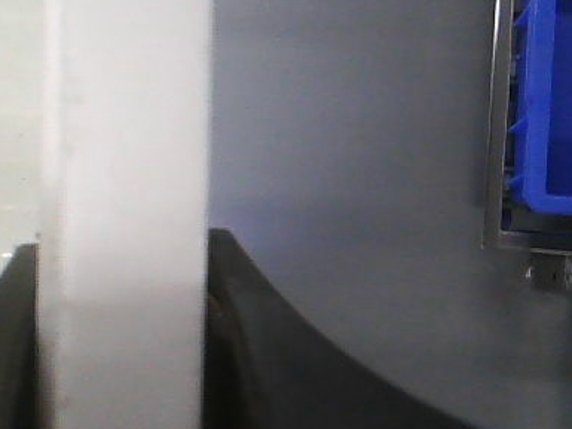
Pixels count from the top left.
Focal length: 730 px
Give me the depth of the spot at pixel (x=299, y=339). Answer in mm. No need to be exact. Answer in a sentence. The depth is 86 mm.
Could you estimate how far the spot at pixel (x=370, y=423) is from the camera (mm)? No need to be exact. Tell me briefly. 66 mm or so.
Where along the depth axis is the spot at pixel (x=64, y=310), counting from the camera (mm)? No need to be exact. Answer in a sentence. It's roughly 82 mm from the lens.
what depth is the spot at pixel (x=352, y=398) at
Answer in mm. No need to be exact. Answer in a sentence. I'd estimate 72 mm.
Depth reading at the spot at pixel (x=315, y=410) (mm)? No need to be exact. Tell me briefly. Estimated at 69 mm.
